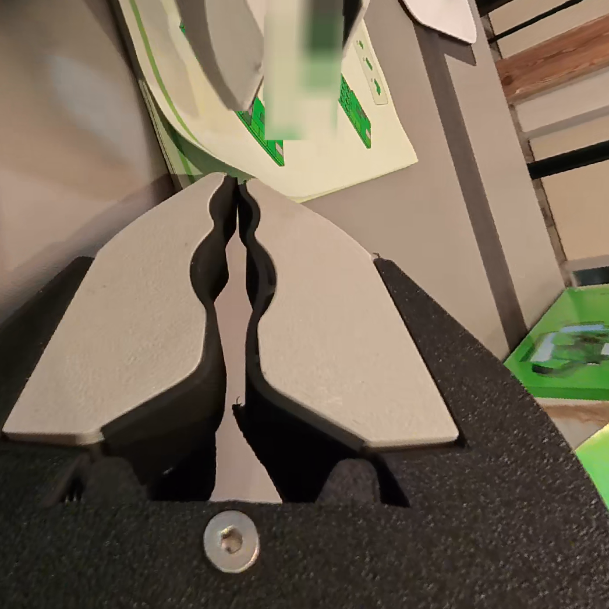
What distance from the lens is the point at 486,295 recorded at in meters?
0.33

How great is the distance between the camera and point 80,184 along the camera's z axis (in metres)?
0.12

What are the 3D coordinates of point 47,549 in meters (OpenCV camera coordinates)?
(-0.027, 0.025, 0.051)

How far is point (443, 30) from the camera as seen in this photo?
0.36 meters

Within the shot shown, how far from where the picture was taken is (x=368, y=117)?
0.797ft

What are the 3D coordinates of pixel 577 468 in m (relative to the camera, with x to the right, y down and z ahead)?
(0.034, 0.019, 0.071)

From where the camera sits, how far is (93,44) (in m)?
0.12

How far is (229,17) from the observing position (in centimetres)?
9.6

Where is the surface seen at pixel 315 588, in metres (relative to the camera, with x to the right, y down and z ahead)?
(0.000, 0.027, 0.053)

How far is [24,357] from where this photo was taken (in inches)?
2.79

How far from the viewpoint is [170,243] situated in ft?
0.31

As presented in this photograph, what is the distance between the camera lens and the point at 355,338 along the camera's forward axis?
82 mm
